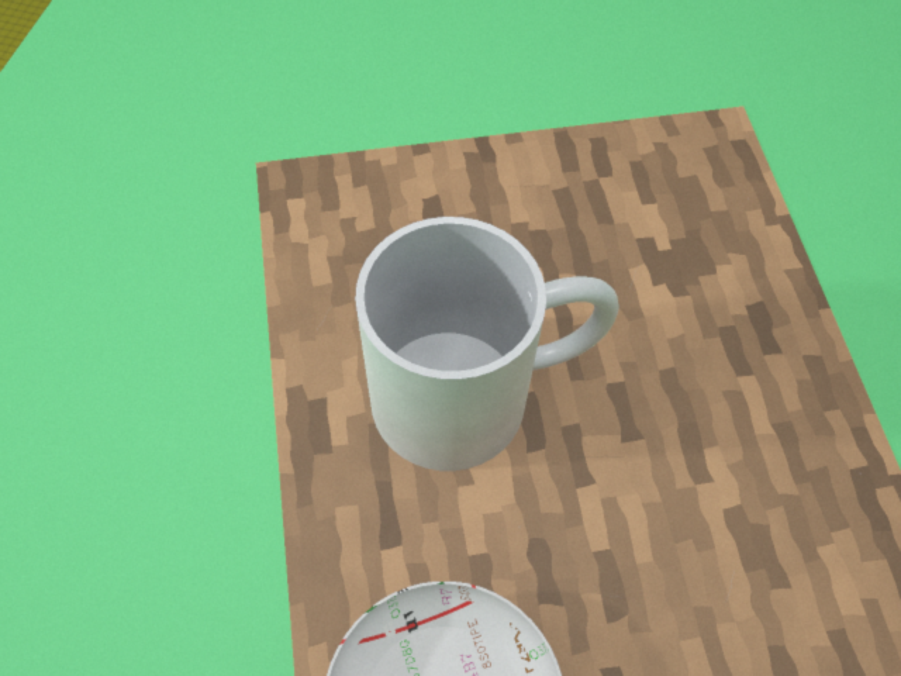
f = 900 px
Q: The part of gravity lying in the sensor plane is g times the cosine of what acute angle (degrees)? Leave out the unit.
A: 61
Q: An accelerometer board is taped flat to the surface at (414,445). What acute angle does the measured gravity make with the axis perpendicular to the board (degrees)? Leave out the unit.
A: 90
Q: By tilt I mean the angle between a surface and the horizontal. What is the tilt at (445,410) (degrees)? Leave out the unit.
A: 90
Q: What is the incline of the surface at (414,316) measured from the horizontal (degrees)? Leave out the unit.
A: 90
